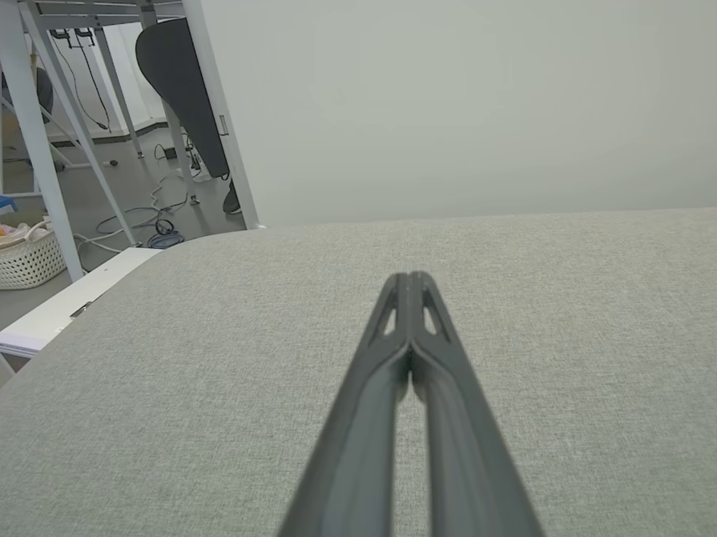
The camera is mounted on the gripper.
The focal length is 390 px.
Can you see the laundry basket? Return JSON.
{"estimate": true}

